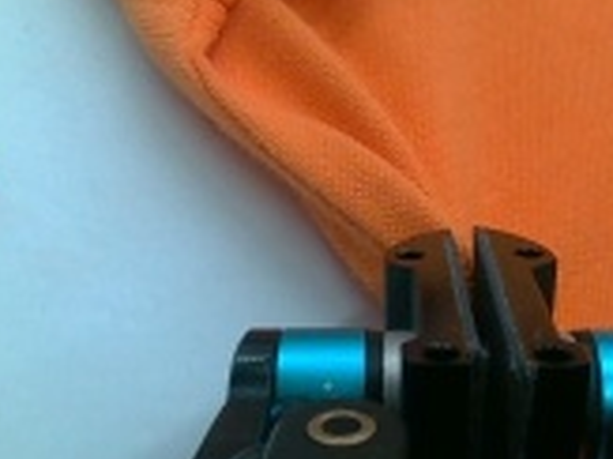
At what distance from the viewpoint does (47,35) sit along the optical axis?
15.6cm

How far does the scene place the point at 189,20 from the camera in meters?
0.139

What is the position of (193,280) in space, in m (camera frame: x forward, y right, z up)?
(0.125, -0.017, -0.008)

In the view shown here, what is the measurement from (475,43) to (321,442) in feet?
0.353

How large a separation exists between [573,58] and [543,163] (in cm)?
3.5

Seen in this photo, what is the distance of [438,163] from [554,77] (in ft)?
0.133

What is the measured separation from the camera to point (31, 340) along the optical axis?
11.8 centimetres

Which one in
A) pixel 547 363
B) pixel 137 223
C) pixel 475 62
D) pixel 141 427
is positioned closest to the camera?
pixel 547 363

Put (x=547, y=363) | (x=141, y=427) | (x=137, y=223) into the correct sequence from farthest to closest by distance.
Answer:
(x=137, y=223)
(x=141, y=427)
(x=547, y=363)

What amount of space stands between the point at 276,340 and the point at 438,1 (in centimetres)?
10.0

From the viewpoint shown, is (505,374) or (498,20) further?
(498,20)

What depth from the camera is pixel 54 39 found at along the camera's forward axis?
0.156 m

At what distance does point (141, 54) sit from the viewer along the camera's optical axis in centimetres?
15.1

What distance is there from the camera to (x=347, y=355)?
0.083 metres

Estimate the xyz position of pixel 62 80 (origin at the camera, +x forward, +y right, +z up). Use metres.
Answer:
(0.150, -0.042, 0.026)

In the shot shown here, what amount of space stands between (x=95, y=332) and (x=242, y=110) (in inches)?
1.53

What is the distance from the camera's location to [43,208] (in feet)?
0.435

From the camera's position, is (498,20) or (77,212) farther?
(498,20)

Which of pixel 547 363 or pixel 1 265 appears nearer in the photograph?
pixel 547 363

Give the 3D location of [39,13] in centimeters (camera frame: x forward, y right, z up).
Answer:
(16.0, -4.9, 4.0)

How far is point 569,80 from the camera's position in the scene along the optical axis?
15.3 centimetres

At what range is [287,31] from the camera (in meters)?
0.137
